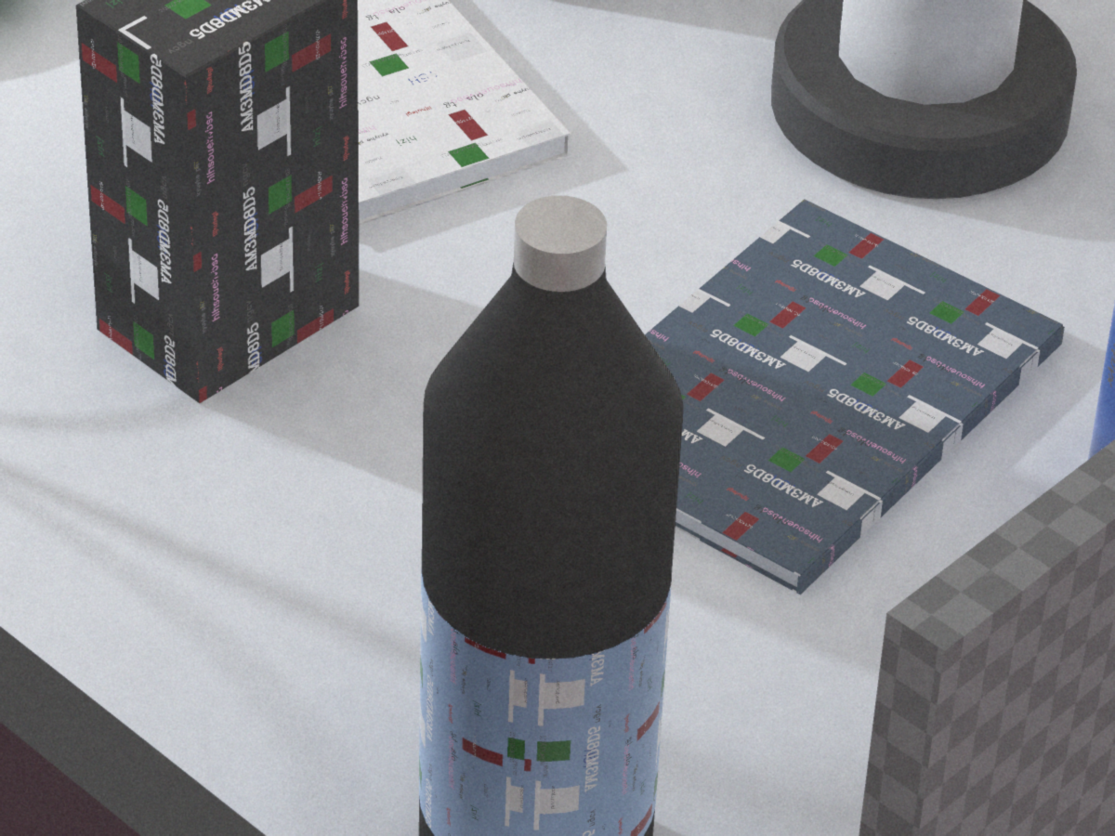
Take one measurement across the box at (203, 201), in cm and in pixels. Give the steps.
Real size ~ 11.5 cm
Edges: (88, 202), (358, 201)
Size in pixels = sqrt((358 - 88)**2 + (202 - 201)**2) = 270 px
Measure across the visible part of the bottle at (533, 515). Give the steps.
Real size ~ 8.6 cm
Edges: (421, 514), (674, 517)
Size in pixels = sqrt((674 - 421)**2 + (517 - 514)**2) = 253 px
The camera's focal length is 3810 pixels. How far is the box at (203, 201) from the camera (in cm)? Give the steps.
Distance = focal length * real size / size in pixels = 3810 * 11.5 / 270 = 162.3 cm
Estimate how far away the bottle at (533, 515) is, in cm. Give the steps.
Distance = focal length * real size / size in pixels = 3810 * 8.6 / 253 = 129.5 cm
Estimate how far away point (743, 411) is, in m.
1.621
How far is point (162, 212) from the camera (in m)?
1.576
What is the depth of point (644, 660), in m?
1.331
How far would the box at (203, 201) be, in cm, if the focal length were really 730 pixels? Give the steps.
Distance = focal length * real size / size in pixels = 730 * 11.5 / 270 = 31.1 cm
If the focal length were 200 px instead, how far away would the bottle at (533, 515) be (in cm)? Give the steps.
Distance = focal length * real size / size in pixels = 200 * 8.6 / 253 = 6.8 cm
